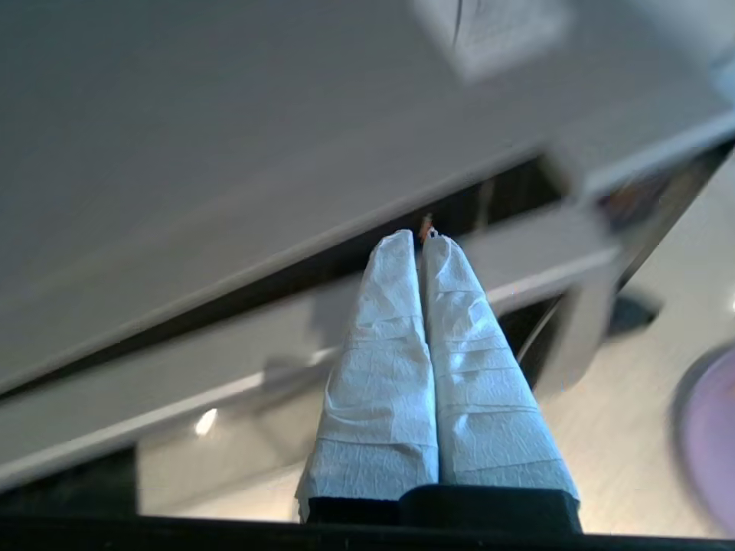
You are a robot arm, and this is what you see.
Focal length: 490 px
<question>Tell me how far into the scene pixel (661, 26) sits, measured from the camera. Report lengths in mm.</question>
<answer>222 mm</answer>
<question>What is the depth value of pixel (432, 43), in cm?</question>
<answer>24.1 cm</answer>
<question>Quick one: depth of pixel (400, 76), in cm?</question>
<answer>23.6 cm</answer>
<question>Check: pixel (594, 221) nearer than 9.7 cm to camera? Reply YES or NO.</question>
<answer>NO</answer>
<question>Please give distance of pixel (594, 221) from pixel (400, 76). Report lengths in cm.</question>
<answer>11.3 cm</answer>
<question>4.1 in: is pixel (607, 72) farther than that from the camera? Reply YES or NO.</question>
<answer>YES</answer>
